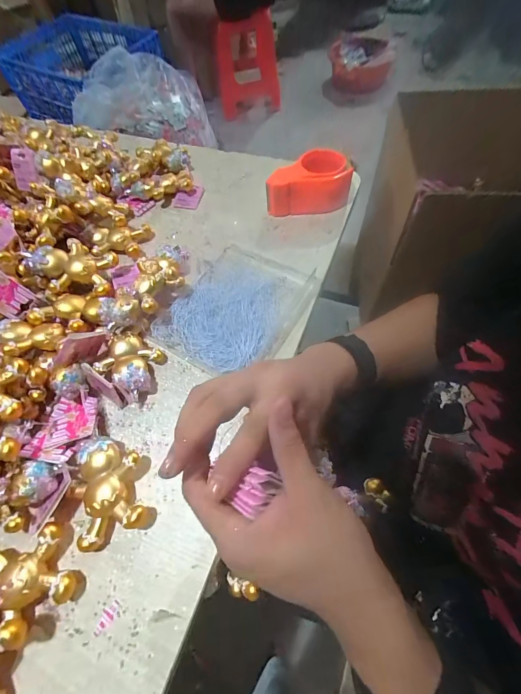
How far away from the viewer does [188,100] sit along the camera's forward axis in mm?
1471

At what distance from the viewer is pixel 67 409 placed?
400mm

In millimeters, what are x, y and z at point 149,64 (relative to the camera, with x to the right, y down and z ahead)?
(-463, -1182, 1296)

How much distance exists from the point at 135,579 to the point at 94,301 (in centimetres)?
35.4

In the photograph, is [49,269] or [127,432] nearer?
[127,432]

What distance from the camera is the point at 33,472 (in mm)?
336

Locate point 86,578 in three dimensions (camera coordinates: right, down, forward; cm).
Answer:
(-17.7, 23.6, 31.6)

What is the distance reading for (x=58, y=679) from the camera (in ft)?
0.920

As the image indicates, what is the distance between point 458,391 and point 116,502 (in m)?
0.362

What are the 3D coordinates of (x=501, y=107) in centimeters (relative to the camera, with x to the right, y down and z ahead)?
(45.7, -45.5, 58.9)

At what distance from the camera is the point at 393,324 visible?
1.254 feet

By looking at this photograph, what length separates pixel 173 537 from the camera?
0.328 meters

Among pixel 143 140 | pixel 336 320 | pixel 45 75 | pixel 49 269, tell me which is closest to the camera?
pixel 49 269

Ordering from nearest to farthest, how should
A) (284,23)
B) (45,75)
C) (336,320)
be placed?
(336,320)
(45,75)
(284,23)

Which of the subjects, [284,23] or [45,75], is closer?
[45,75]

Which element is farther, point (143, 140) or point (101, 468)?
point (143, 140)

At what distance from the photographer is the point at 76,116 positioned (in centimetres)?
131.6

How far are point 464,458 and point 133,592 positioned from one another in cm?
33.8

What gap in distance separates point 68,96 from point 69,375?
2.039 m

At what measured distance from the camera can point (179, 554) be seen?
32.0cm

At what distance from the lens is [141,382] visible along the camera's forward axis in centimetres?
39.2

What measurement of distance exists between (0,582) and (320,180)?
0.652 m

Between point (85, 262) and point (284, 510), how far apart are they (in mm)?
453
